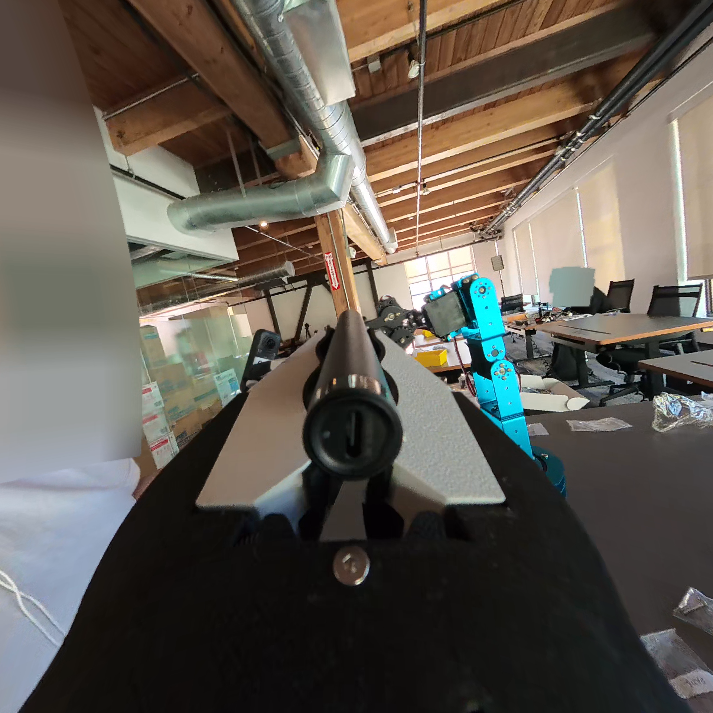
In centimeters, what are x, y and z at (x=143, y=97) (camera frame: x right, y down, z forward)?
(-169.2, -206.4, 238.1)

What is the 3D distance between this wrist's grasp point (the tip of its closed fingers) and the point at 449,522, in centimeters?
10.4

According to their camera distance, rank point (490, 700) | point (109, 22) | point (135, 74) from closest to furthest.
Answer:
1. point (490, 700)
2. point (109, 22)
3. point (135, 74)

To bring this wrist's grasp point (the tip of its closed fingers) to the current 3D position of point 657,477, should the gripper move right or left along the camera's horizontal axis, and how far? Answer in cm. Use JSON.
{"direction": "right", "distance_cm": 39.1}

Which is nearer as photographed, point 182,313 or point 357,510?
point 357,510

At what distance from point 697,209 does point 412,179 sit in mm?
3505

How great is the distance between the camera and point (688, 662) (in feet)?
0.693

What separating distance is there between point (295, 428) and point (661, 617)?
1.184 ft

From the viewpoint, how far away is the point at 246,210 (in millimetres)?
2913

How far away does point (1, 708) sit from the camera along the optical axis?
0.581 ft

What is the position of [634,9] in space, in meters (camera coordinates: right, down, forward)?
(2.383, -2.973, 2.565)

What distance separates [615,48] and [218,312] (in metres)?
4.626

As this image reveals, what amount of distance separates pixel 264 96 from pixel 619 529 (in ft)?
9.078

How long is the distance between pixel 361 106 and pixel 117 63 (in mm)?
2072

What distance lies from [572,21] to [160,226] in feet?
13.760

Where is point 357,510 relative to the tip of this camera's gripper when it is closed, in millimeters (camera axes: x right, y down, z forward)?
(4, 247, 299)

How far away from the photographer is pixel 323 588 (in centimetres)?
4.7

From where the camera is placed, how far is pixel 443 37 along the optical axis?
8.351ft

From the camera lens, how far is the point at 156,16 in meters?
1.379

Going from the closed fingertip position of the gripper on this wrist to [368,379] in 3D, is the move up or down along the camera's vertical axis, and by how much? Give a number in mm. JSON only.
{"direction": "down", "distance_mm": 18}

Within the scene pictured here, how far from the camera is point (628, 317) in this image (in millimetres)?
2771

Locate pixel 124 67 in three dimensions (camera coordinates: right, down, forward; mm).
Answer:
(-1692, -2110, 2186)

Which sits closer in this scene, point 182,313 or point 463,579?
point 463,579

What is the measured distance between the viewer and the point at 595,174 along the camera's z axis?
4946mm

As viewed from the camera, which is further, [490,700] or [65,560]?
[65,560]

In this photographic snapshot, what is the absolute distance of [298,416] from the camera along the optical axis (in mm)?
85

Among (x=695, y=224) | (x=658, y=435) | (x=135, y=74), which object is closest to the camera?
(x=658, y=435)
